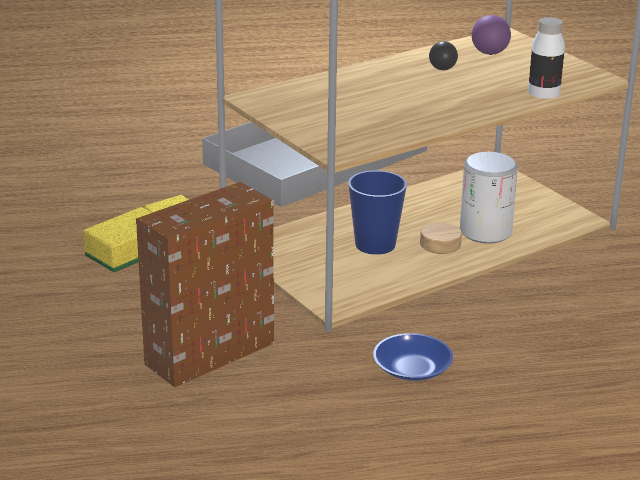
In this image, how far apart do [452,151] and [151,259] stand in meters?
0.77

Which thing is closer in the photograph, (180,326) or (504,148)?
(180,326)

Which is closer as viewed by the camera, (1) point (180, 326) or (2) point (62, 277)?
(1) point (180, 326)

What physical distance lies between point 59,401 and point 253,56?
3.642 feet

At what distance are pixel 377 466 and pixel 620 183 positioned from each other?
2.166 feet

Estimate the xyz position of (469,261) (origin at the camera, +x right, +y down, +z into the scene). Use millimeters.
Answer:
(203, 29, 1907)

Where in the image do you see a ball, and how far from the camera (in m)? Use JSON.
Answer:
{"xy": [491, 34], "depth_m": 1.948}

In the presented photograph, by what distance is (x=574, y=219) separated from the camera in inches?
79.45

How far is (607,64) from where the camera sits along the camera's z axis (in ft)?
8.43

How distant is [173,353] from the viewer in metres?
1.63

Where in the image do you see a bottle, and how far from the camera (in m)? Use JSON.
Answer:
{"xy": [547, 59], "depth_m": 1.822}

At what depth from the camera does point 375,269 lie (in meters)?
1.89

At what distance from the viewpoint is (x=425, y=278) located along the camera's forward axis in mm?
1866

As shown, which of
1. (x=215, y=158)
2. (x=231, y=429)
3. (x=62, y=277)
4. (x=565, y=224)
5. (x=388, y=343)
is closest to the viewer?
(x=231, y=429)

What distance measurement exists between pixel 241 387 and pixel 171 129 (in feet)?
2.46

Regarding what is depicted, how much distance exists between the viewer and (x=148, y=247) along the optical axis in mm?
1593

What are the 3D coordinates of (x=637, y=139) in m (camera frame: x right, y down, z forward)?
(0.517, -0.164, 2.282)

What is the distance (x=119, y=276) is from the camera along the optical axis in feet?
6.15

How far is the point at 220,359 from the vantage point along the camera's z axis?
5.520ft
